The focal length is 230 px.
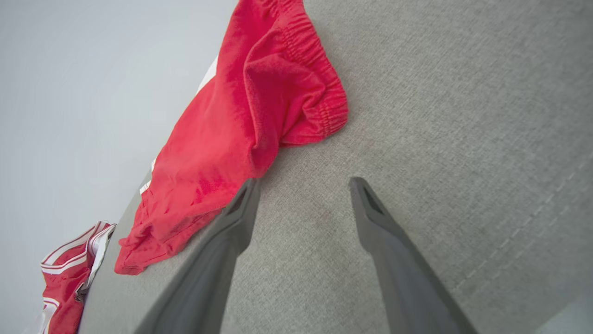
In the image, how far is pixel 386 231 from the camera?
7.7 centimetres

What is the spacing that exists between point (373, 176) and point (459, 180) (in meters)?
0.038

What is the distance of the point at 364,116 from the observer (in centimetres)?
13.4

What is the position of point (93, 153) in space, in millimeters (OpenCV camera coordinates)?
(-496, -31, 546)

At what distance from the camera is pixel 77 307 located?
38.1 centimetres

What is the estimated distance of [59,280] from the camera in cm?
42.2

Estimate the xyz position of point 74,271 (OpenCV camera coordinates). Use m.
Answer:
(-0.423, 0.202, 0.415)

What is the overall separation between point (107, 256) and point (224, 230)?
1.480ft

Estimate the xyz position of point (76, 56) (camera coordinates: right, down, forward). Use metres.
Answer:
(-0.444, -0.220, 0.439)

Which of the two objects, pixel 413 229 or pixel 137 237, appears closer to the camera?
pixel 413 229

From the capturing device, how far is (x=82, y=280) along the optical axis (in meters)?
0.412

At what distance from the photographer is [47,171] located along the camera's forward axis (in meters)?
0.521

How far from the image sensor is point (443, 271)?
9.6 cm

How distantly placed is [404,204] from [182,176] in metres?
0.164

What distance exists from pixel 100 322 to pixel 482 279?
1.415 ft

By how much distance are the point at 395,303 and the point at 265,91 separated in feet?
0.371

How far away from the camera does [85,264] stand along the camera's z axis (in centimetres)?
43.6

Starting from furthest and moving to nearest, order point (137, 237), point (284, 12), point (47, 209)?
point (47, 209), point (137, 237), point (284, 12)

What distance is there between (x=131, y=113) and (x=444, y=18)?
24.87 inches

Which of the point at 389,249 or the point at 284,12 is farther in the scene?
the point at 284,12

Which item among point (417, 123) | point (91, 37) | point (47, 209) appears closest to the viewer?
point (417, 123)

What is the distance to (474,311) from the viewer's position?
8.8 cm

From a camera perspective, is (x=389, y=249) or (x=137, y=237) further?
(x=137, y=237)
